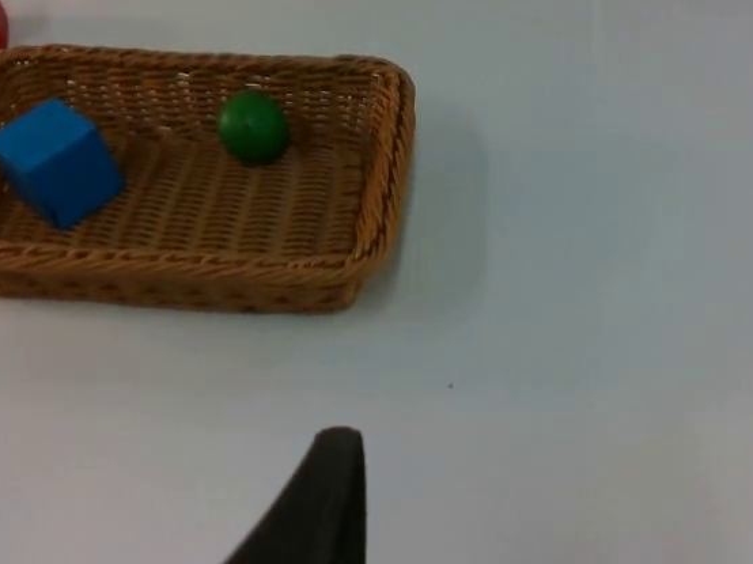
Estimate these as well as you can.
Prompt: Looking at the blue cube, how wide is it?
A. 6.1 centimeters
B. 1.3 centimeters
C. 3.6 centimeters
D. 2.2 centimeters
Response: A.

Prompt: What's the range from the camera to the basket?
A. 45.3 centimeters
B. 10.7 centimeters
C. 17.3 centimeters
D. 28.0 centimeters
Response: A.

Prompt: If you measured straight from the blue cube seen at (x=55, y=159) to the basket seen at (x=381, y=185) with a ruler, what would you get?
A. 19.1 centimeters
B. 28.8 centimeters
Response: A.

